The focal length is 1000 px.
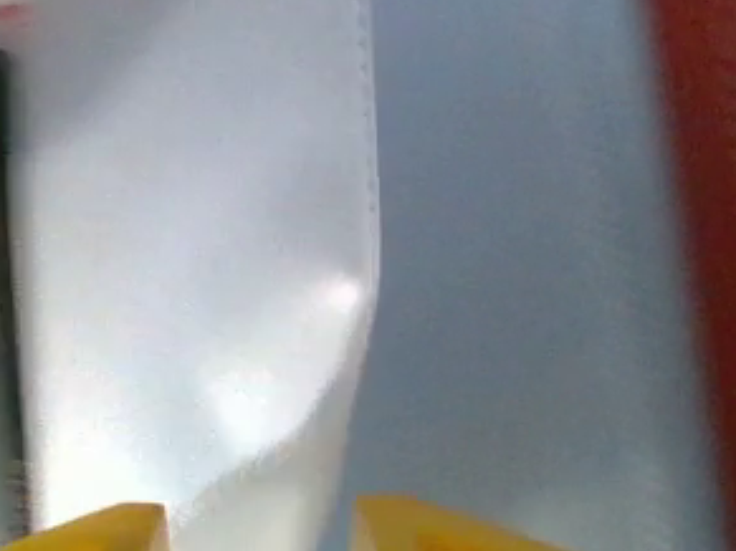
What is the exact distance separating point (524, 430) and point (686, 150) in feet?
0.121

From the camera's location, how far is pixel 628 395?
0.115 metres

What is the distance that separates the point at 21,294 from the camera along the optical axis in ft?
0.423

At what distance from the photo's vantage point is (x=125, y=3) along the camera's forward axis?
0.126m

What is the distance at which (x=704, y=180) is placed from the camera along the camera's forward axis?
0.118 metres

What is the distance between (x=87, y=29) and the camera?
0.128 meters

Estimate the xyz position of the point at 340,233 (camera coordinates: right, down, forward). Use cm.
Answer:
(-0.3, -0.5, 11.8)

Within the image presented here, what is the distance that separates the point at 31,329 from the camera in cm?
12.9

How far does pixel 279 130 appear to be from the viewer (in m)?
0.120

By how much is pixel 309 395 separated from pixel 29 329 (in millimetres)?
40

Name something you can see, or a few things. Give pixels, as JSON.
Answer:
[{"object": "raised clear sleeve leaf", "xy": [213, 205]}]

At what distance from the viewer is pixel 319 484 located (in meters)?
0.119

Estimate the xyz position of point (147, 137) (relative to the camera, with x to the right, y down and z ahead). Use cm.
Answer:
(-2.8, -1.7, 12.3)

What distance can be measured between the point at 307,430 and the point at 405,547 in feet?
0.124
